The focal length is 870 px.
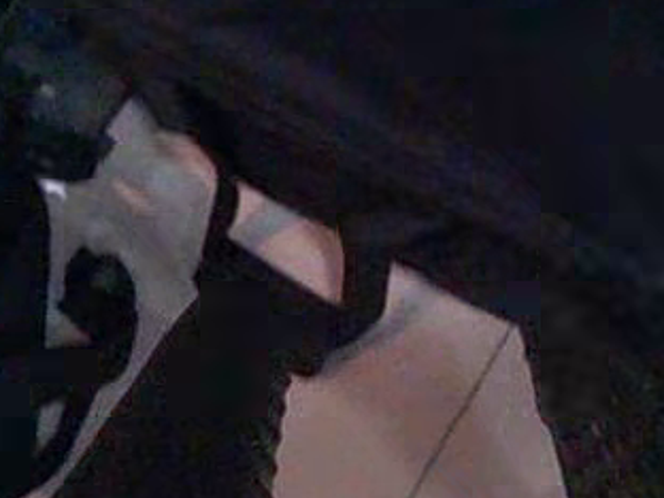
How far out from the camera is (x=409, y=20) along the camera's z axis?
0.453 m

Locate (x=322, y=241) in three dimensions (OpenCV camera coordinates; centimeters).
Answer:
(-0.7, -0.5, 63.5)

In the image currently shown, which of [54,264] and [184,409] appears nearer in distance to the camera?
[184,409]

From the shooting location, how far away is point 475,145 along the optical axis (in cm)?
42.3

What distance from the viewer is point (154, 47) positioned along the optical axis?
47.6 cm

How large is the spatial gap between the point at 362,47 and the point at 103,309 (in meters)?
0.271

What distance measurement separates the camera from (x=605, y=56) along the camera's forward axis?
0.432 m

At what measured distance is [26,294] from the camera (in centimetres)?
56.2

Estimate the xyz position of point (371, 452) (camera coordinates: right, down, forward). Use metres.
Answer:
(0.028, 0.144, 0.615)

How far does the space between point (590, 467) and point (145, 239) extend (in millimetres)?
616

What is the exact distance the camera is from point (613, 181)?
412 mm

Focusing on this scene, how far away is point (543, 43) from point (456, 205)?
101 mm

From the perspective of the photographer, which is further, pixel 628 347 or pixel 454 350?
pixel 454 350

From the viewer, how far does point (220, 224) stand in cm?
65.1

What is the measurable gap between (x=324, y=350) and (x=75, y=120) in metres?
0.260

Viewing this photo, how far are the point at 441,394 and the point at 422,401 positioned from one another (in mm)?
14

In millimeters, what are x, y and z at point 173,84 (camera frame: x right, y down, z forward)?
(-91, -94, 497)

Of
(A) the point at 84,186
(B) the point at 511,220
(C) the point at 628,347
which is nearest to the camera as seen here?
(C) the point at 628,347

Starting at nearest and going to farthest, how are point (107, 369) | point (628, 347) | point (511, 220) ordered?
point (628, 347) < point (511, 220) < point (107, 369)

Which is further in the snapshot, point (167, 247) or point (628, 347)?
point (167, 247)

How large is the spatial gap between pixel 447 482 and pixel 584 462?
1.774 feet

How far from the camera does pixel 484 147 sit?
1.386 feet

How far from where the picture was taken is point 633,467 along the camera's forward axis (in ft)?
0.236
